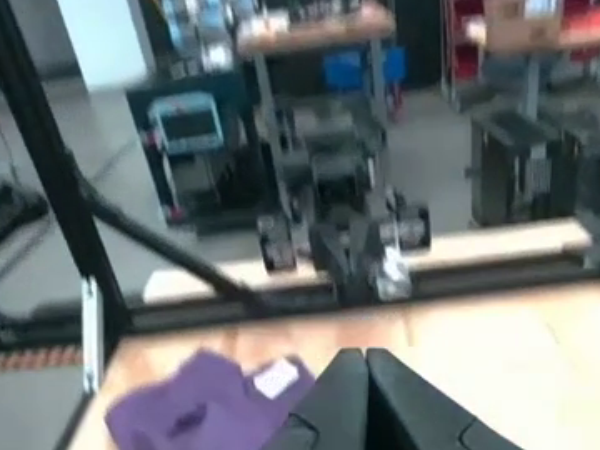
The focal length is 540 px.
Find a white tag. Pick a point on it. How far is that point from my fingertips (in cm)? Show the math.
Where the fingertips would meet: pixel (369, 367), depth ≈ 10.9 cm
White tag: pixel (279, 375), depth ≈ 68.0 cm
Forward = object depth − fingertip depth = 68.0 − 10.9 = 57.1 cm
Right of the fingertips ≈ -5.8 cm
Down from the fingertips ≈ 10.7 cm
Straight-line distance = √(forward² + right² + down²) = √(57.1² + (-5.8)² + 10.7²) = 58.4 cm
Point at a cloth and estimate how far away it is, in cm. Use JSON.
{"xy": [190, 424], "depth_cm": 60.8}
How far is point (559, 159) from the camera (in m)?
2.01
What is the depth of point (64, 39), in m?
4.12
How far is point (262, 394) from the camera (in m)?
0.66
